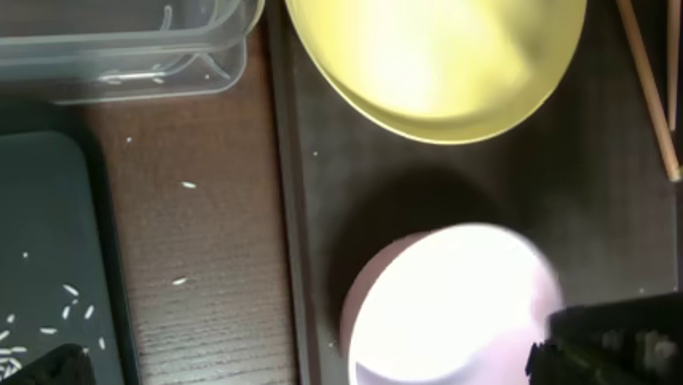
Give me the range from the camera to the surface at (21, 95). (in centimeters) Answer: 21.6 cm.
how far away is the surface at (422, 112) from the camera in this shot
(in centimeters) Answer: 29.1 cm.
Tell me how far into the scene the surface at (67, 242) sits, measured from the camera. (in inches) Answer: 8.9 in.
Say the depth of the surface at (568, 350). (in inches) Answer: 3.5 in.
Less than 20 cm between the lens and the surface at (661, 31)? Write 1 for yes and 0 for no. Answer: 0
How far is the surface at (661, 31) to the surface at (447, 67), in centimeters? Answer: 17.1 cm.
